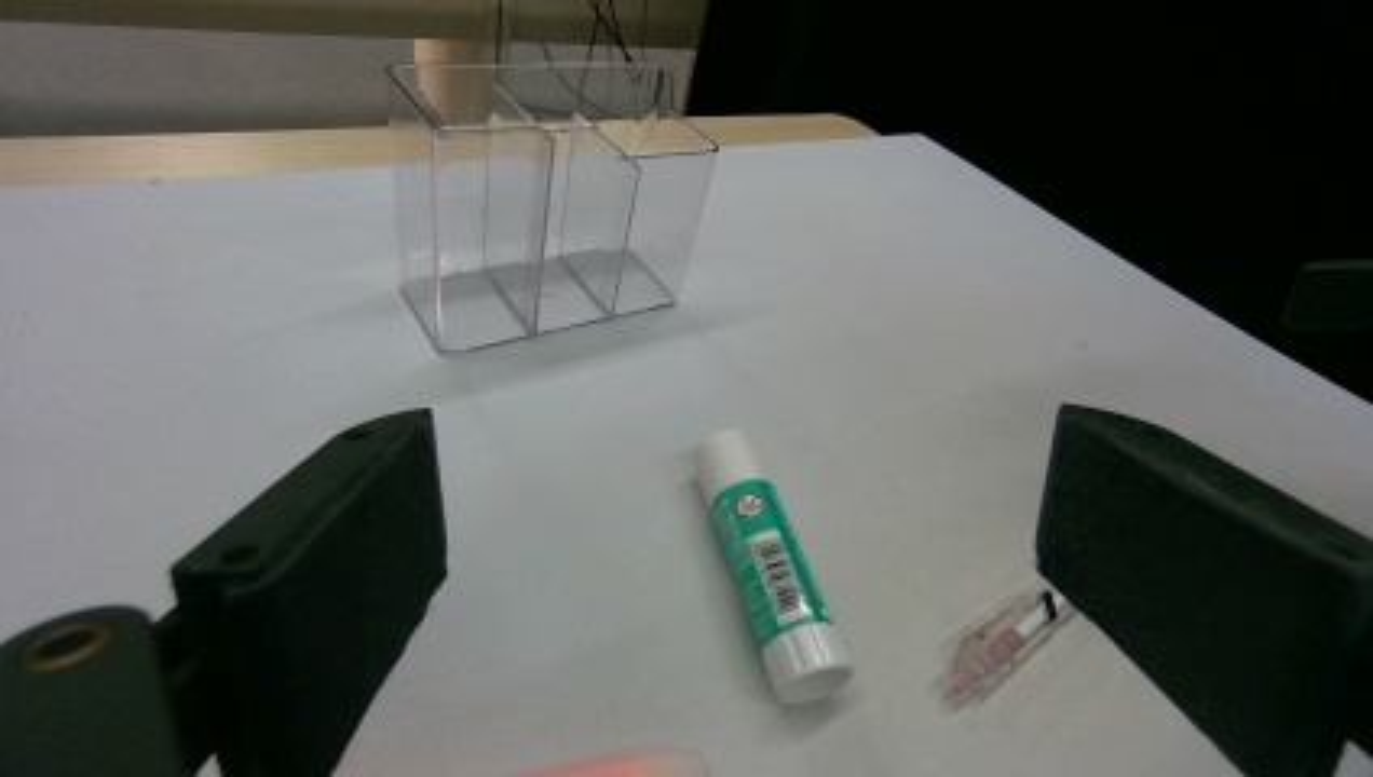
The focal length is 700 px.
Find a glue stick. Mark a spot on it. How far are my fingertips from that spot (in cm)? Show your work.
Where the fingertips would meet: at (750, 429), depth ≈ 11.2 cm
Glue stick: at (798, 642), depth ≈ 20.8 cm
Ahead = object depth - fingertip depth = 20.8 - 11.2 = 9.6 cm
Right of the fingertips ≈ 2.4 cm
Down from the fingertips ≈ 6.9 cm
Straight-line distance = √(ahead² + right² + down²) = √(9.6² + 2.4² + 6.9²) = 12.1 cm
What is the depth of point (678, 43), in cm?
180.3
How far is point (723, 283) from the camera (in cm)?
39.3
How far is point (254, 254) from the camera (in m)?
0.323
